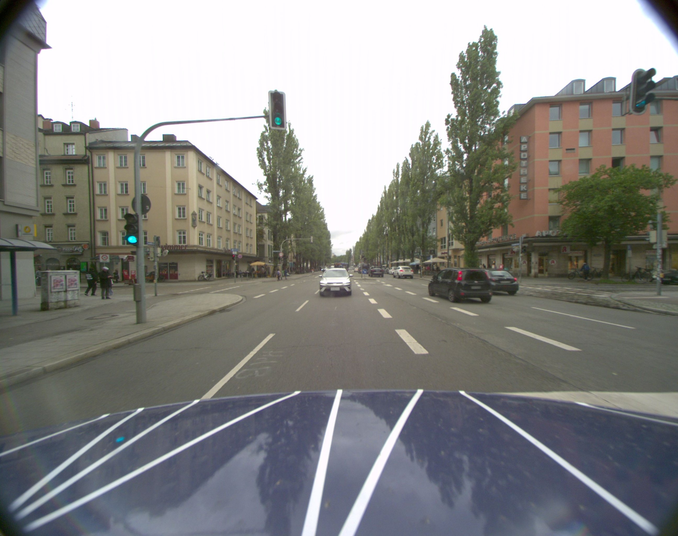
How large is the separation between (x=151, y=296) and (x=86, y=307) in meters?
4.77

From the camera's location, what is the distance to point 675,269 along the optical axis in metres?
23.8

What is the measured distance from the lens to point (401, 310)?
9.08 m

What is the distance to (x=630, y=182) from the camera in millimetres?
17160

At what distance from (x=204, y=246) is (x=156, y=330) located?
89.5 feet

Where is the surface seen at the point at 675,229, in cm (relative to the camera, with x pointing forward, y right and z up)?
(2410, 3393, 416)

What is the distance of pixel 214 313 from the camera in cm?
907

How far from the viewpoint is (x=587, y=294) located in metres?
13.1

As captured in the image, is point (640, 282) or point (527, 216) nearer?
point (640, 282)

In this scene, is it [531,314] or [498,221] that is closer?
[531,314]

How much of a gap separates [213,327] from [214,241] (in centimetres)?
2940

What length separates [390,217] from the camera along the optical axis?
211 ft

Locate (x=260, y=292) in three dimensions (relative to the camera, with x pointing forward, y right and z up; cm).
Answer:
(1691, -567, -156)

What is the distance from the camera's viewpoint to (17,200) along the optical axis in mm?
12792

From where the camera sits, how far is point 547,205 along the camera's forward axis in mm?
24938

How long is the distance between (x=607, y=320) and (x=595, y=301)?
4826mm

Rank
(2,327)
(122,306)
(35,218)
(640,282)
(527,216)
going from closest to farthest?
(2,327) → (122,306) → (35,218) → (640,282) → (527,216)

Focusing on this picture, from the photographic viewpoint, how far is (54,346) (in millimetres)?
5392

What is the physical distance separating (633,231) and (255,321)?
29794 mm

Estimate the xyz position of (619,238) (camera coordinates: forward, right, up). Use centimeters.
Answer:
(2054, 2404, 279)

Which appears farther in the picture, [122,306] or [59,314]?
[122,306]

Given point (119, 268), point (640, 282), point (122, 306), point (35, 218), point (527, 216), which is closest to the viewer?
point (122, 306)

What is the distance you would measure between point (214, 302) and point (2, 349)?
707 cm
